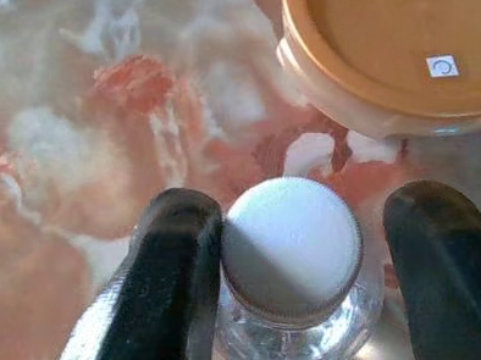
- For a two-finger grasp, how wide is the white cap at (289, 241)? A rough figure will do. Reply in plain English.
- In reality, the white cap at (289, 241) is 3 centimetres wide.
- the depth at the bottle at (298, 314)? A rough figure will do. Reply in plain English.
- The range from the camera to the bottle at (298, 314) is 9 centimetres.
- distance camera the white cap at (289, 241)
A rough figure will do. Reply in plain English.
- Measured from the camera, the white cap at (289, 241) is 10 centimetres away.
